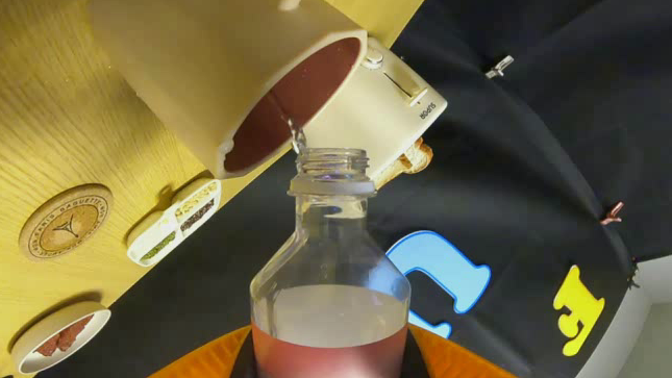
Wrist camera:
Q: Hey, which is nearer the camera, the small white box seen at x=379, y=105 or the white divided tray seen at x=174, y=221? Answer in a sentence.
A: Measured from the camera, the closer of the small white box seen at x=379, y=105 and the white divided tray seen at x=174, y=221 is the white divided tray.
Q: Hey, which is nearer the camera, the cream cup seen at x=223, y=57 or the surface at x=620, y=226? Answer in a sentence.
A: Measured from the camera, the closer of the cream cup seen at x=223, y=57 and the surface at x=620, y=226 is the cream cup seen at x=223, y=57.
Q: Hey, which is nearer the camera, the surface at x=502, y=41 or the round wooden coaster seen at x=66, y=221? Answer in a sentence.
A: Measured from the camera, the closer of the surface at x=502, y=41 and the round wooden coaster seen at x=66, y=221 is the round wooden coaster seen at x=66, y=221.
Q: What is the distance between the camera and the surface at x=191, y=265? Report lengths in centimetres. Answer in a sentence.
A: The z-distance from the camera to the surface at x=191, y=265 is 63.9 centimetres.
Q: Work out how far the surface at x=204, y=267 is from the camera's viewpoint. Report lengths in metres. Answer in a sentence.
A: Relative to the camera, the surface at x=204, y=267 sits at a depth of 0.646 metres.
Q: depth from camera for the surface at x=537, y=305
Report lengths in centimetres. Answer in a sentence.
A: The surface at x=537, y=305 appears at a camera distance of 87.8 centimetres.
